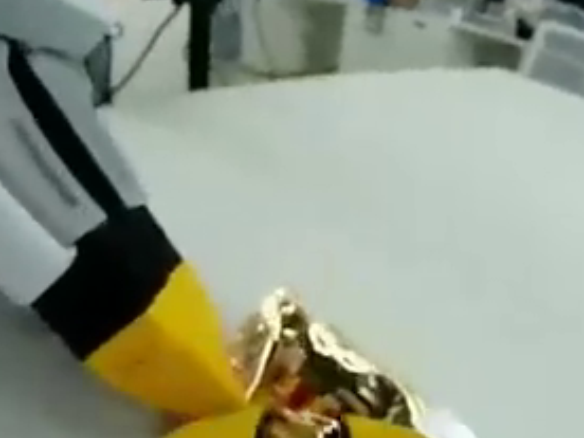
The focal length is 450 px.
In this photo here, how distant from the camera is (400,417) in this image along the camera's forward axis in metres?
0.123

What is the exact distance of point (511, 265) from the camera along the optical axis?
216 mm

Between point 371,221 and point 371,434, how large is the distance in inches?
6.34

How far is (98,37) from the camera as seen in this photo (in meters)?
0.133

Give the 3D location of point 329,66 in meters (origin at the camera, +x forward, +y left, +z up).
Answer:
(3.162, -0.271, 1.120)

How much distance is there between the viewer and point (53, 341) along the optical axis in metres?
0.146

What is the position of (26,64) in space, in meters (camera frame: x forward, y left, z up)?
(0.109, 0.078, 0.045)

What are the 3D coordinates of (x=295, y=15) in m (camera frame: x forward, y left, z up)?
(3.137, -0.020, 1.529)

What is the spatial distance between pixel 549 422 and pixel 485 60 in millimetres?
2460

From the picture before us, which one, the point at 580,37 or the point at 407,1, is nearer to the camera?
the point at 580,37

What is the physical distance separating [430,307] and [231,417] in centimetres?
10.8

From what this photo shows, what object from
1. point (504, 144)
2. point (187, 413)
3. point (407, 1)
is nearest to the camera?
point (187, 413)

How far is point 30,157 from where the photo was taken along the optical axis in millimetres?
90

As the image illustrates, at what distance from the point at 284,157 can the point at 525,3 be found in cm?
413.6

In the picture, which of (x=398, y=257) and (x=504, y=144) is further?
(x=504, y=144)

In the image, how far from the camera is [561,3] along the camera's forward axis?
3304mm

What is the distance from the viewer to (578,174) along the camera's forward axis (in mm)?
351

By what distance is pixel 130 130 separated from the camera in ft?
1.112

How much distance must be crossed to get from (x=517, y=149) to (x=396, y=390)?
1.119ft

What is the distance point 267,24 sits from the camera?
3.259 m

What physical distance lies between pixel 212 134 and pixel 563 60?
1491 mm

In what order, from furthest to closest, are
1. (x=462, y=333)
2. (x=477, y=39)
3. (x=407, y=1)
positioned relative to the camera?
(x=407, y=1) > (x=477, y=39) > (x=462, y=333)

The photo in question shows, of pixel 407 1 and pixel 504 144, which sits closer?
pixel 504 144
